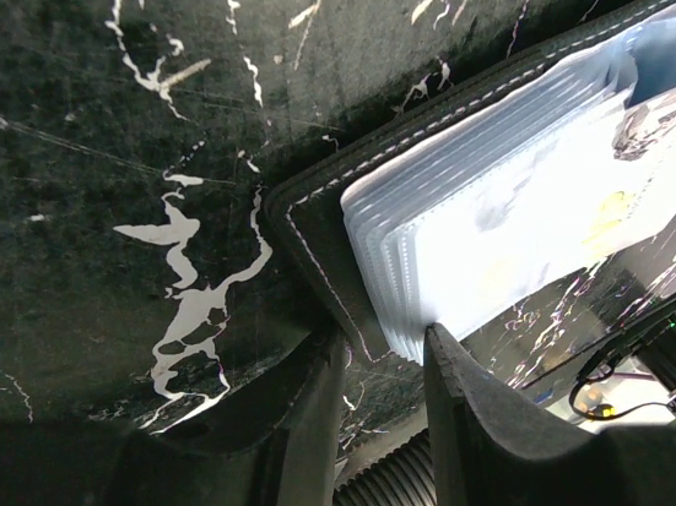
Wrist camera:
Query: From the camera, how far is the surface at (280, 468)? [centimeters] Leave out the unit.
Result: 6.4
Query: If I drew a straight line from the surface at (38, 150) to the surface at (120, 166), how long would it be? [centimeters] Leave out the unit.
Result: 1.0
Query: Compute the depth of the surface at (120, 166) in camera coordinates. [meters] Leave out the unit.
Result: 0.079
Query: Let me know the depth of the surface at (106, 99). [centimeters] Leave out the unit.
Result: 7.1
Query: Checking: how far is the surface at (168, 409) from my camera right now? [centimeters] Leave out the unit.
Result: 13.8
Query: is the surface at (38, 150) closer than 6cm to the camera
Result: No
